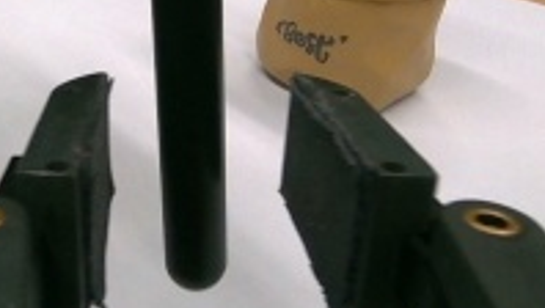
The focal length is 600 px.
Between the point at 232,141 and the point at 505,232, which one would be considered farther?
the point at 232,141

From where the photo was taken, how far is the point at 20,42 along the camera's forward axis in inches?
12.56

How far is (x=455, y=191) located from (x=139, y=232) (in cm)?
12.5

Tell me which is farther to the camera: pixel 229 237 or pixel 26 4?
pixel 26 4

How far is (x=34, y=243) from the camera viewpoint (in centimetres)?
6.8

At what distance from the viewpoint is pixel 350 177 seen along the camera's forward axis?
7.9cm

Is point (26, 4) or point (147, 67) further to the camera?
point (26, 4)

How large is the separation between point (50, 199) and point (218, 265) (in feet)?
0.159

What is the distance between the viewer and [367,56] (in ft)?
0.896

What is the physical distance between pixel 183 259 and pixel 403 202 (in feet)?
0.154

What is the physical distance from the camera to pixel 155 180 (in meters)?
0.237

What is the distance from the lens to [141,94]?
288mm

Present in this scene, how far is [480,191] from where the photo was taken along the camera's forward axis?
0.839ft

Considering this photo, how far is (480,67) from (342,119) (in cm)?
27.8

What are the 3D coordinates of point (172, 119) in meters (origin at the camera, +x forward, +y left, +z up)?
(0.099, 0.017, 0.006)

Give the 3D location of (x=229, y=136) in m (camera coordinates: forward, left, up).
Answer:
(0.268, 0.020, 0.008)

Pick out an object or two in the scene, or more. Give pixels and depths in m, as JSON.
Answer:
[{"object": "black handle", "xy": [185, 72], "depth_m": 0.095}]

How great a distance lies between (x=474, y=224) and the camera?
0.244ft
